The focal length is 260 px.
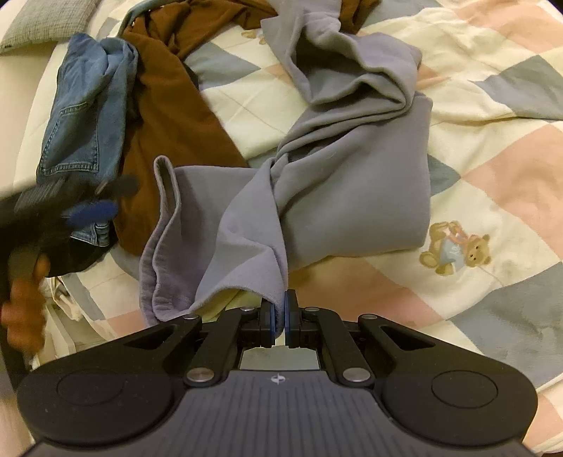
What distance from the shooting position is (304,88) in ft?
0.743

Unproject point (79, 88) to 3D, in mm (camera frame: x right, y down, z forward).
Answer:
(-271, -206, 234)

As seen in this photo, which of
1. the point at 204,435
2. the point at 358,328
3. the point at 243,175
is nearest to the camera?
the point at 204,435

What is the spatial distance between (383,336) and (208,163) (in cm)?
25.6

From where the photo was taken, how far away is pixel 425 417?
1.54 inches

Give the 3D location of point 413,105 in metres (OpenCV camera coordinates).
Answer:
(0.114, -0.114, 0.183)

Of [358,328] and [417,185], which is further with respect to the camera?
[417,185]

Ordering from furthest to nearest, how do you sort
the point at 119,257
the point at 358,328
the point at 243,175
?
the point at 119,257 > the point at 243,175 > the point at 358,328

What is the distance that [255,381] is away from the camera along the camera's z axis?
56mm

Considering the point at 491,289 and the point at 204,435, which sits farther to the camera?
the point at 491,289

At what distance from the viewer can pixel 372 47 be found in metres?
0.195

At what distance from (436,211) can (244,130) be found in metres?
0.210

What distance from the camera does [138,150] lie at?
0.287 m

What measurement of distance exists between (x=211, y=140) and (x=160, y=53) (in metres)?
0.158

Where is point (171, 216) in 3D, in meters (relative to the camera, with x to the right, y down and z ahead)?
(-0.106, -0.023, 0.243)

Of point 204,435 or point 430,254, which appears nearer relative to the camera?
point 204,435

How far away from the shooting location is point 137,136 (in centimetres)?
28.8

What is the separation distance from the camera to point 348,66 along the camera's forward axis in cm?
20.6

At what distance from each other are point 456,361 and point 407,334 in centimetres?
2.2

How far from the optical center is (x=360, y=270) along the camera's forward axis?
21.9 cm

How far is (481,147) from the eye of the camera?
0.555 ft

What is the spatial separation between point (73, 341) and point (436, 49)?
987 millimetres

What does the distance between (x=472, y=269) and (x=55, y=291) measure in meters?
0.847
